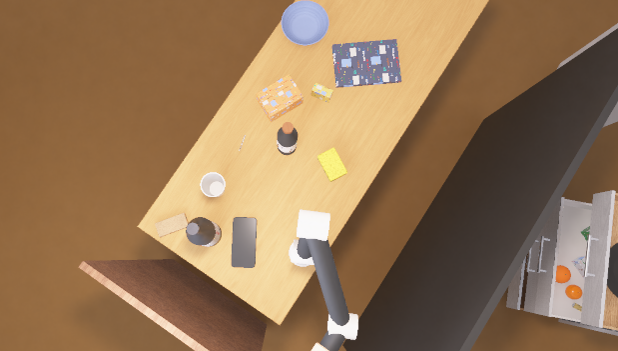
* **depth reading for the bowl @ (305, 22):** 1.65 meters
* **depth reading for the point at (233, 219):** 1.54 meters
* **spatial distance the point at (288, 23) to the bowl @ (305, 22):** 0.06 meters
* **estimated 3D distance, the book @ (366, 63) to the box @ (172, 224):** 0.79 meters
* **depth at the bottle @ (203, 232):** 1.30 meters
